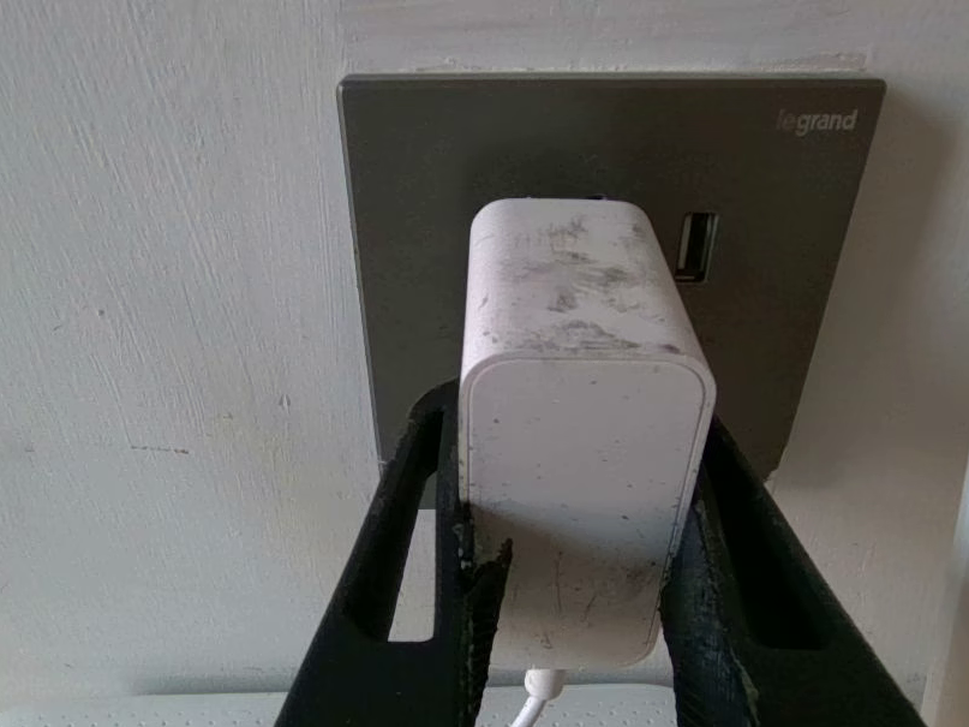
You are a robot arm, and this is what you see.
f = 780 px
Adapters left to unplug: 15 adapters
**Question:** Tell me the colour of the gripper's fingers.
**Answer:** The gripper's fingers are black.

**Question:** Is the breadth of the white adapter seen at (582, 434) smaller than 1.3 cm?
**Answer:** No.

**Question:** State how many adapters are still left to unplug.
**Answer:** There are 15 adapters left to unplug.

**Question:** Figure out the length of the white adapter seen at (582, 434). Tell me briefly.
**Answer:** I'd say 7.2 cm.

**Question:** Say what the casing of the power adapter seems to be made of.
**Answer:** Hard plastic

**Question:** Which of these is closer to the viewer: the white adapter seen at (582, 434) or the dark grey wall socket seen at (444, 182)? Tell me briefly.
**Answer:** The white adapter is closer to the camera.

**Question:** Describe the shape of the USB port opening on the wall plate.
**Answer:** A narrow upright rectangle

